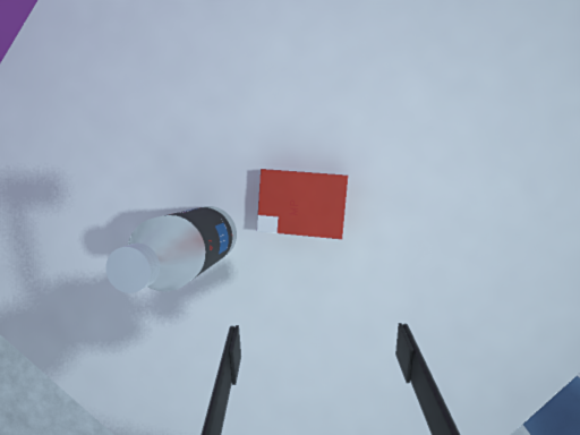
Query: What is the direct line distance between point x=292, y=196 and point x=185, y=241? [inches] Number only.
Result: 4.4
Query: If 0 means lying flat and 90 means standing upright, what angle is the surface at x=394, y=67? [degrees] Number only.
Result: 0
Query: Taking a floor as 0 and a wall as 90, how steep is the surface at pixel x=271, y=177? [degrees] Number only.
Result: 0
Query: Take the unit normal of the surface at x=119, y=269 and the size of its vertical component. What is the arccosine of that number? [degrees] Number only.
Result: 0
